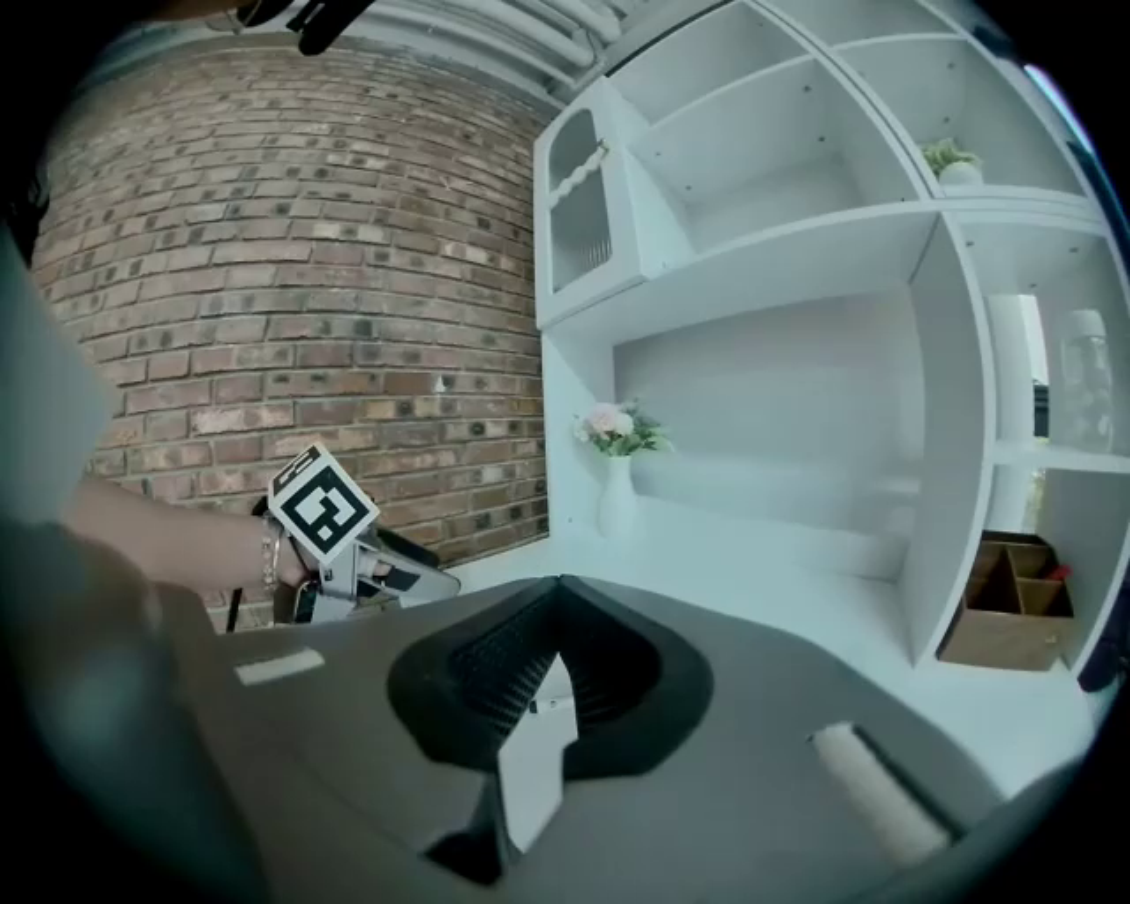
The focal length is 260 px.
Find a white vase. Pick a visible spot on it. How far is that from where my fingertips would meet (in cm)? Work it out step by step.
Where the fingertips would meet: at (547, 571), depth ≈ 10.7 cm
White vase: at (618, 500), depth ≈ 60.4 cm
Ahead = object depth - fingertip depth = 60.4 - 10.7 = 49.7 cm
Right of the fingertips ≈ 13.5 cm
Down from the fingertips ≈ 7.2 cm
Straight-line distance = √(ahead² + right² + down²) = √(49.7² + 13.5² + 7.2²) = 52.0 cm
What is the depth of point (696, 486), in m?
0.664
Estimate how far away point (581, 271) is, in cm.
46.8
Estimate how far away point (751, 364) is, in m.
0.528
